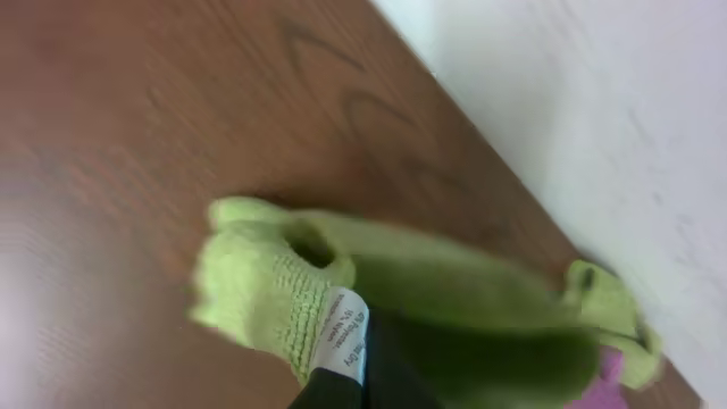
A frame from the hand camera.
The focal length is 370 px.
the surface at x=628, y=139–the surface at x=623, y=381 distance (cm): 33.6
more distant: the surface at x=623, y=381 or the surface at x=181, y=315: surface at x=623, y=381
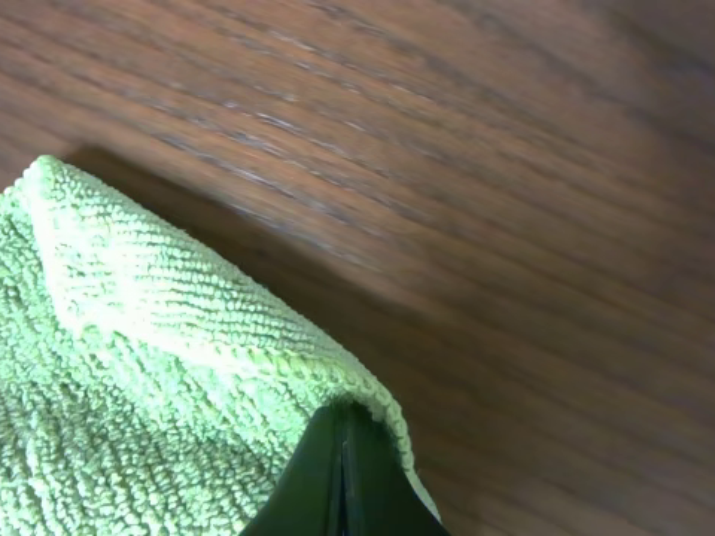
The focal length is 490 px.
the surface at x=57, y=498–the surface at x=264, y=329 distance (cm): 5.8
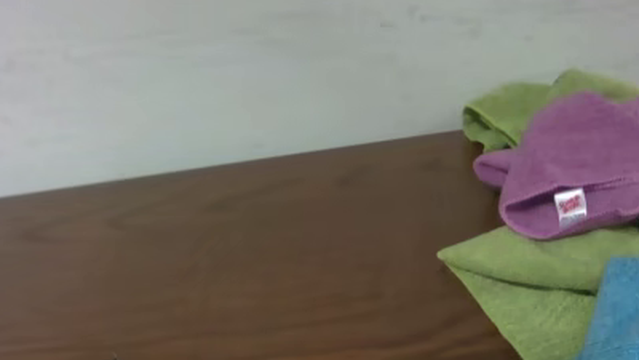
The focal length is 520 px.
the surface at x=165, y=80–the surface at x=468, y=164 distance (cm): 34.4
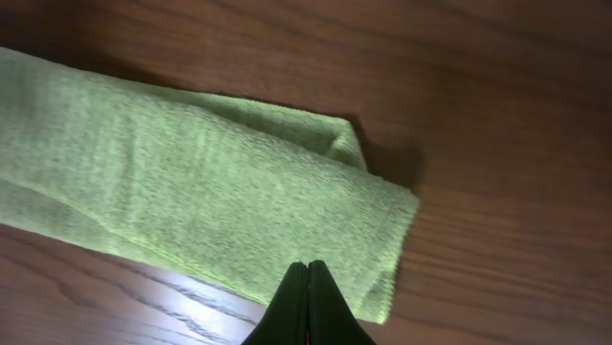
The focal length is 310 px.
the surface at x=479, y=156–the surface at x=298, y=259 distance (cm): 12.1
